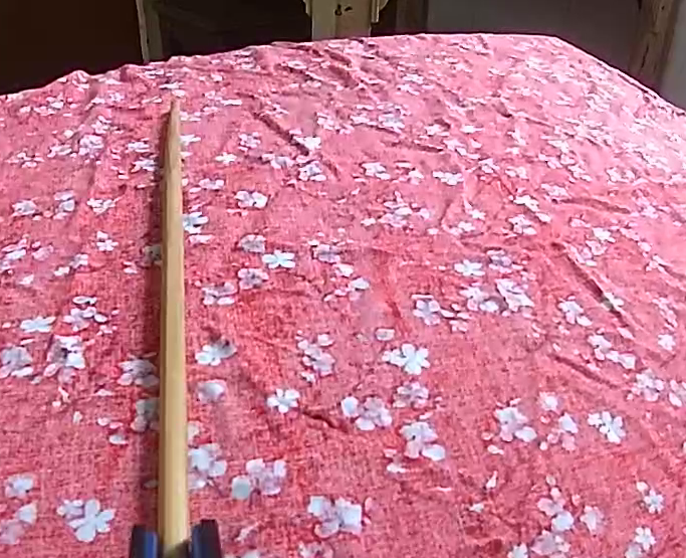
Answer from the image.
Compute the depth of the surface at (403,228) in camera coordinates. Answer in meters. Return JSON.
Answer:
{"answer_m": 0.223}
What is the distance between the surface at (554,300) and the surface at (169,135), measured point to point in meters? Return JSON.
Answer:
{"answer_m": 0.166}
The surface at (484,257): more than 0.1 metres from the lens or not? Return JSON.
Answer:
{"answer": true}
